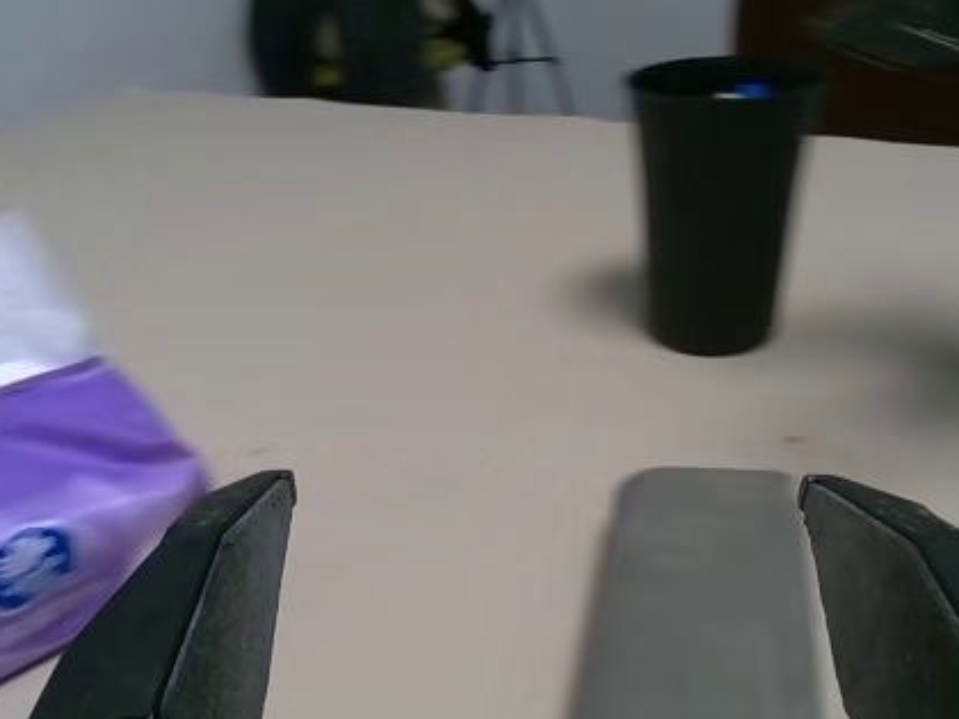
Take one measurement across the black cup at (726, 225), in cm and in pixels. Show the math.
Actual span ~ 13.2 cm
Edge pixels: (726, 58), (726, 354)
Span in pixels = 354 - 58 = 296 px
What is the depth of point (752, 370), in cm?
38.7
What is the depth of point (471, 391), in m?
0.394
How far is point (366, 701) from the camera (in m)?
0.250
